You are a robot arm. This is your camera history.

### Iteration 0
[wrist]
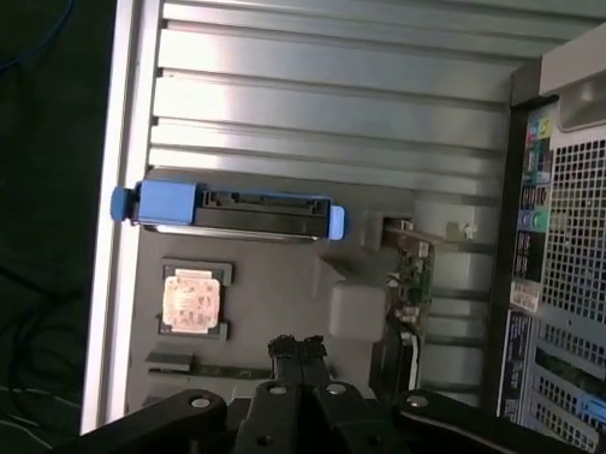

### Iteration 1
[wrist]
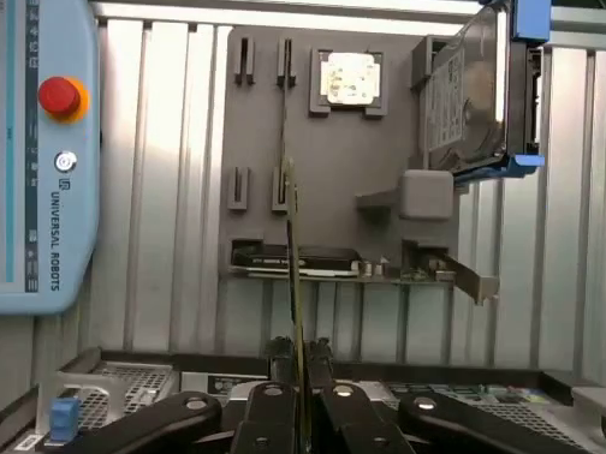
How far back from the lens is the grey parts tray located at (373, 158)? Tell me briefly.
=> 16.2 inches.
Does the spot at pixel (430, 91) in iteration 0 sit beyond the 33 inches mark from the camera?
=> No
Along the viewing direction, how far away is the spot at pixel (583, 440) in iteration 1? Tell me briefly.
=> The camera is 12.4 inches from the spot at pixel (583, 440) in iteration 1.
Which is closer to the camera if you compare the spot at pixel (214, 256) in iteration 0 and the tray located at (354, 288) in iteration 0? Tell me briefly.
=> The tray located at (354, 288) in iteration 0, I think.
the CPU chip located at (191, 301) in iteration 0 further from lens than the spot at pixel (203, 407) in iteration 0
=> Yes
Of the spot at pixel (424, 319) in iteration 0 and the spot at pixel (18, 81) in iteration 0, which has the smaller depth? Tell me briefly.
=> Should be the spot at pixel (424, 319) in iteration 0.
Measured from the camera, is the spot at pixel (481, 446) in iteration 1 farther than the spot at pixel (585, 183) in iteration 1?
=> No
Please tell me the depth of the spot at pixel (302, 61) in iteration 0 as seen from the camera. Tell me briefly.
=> The depth is 15.1 inches.
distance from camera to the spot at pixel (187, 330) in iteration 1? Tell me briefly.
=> Approximately 16.0 inches.
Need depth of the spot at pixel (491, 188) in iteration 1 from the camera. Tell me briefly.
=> About 16.9 inches.
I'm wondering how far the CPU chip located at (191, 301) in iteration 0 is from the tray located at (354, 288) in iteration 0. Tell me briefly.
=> Best guess: 6.4 inches.
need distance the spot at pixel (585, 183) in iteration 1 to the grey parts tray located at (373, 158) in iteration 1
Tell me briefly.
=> 7.8 inches or so.
